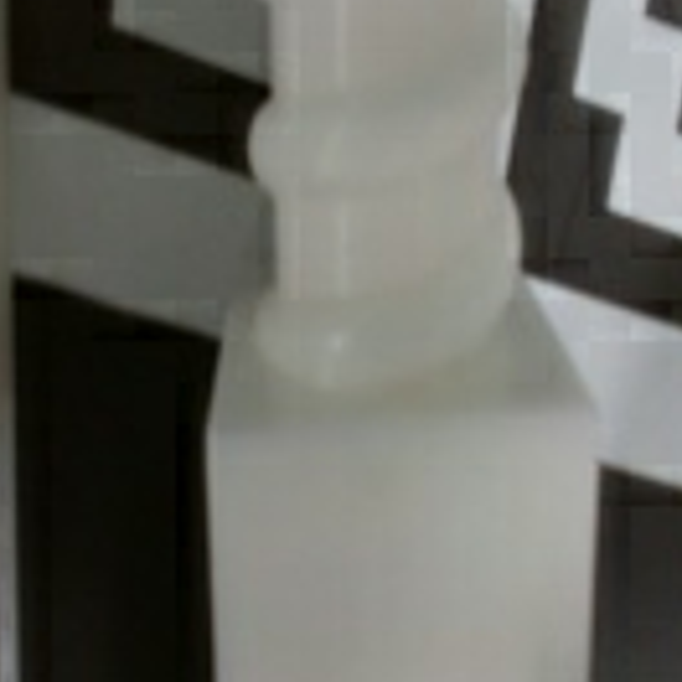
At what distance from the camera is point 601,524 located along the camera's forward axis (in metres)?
0.099

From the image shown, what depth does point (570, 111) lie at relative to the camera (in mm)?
91

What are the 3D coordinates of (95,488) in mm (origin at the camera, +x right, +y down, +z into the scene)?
(-28, 10, 94)

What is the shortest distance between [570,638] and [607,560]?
0.040 m

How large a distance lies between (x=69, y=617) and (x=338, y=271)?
0.170 ft

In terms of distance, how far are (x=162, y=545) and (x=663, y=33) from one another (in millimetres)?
65

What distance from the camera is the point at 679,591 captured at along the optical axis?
102 mm

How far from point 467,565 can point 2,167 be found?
54mm

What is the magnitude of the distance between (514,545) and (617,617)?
0.155ft

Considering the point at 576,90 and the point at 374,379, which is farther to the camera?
the point at 576,90

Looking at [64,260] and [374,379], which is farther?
[64,260]

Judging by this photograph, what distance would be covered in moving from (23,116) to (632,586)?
7.8 cm

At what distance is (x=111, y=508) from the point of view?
9.5 centimetres

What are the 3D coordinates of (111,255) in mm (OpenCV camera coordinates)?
(-25, -5, 90)

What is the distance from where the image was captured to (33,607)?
0.096m

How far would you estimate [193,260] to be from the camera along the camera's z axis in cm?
9.0

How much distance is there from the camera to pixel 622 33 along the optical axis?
0.294 ft

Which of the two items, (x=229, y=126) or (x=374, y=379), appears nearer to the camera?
(x=374, y=379)

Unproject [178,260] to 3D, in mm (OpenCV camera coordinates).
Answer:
(-18, -5, 90)

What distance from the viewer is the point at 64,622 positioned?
0.097 metres

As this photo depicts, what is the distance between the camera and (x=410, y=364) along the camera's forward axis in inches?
2.44
